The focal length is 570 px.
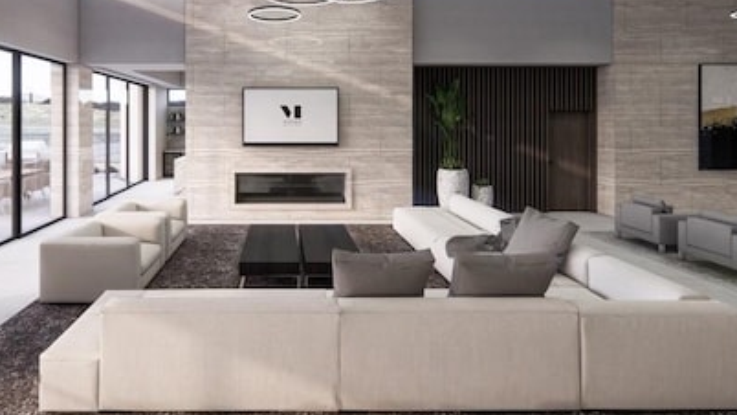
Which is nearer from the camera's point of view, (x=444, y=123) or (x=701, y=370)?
(x=701, y=370)

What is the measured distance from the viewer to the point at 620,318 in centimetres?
285

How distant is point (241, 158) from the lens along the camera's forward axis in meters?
8.06

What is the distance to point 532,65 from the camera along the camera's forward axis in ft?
29.2

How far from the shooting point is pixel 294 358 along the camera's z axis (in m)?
2.66

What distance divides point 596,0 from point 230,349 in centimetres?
817

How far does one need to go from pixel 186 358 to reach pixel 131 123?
424 inches

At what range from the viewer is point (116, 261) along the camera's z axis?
4024mm

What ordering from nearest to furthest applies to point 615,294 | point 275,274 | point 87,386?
point 87,386, point 615,294, point 275,274

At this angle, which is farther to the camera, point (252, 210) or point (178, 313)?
point (252, 210)

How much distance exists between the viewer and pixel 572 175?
997cm

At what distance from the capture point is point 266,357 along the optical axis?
104 inches

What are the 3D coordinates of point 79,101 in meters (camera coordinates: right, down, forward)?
(-4.16, -1.51, 7.68)

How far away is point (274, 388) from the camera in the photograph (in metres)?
2.67

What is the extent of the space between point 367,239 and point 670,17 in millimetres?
5761

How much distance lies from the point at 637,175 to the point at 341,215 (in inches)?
173

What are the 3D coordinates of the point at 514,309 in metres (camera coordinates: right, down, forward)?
(0.65, 0.46, 2.81)

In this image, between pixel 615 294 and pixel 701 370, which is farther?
pixel 615 294

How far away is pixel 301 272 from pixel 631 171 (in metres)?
6.51

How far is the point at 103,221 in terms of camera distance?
478cm

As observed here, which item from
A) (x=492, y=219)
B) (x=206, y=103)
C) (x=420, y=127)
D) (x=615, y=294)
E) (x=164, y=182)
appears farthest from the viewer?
(x=164, y=182)

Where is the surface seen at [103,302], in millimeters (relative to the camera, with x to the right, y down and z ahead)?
(-1442, 516, 2990)

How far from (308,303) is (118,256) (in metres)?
2.02
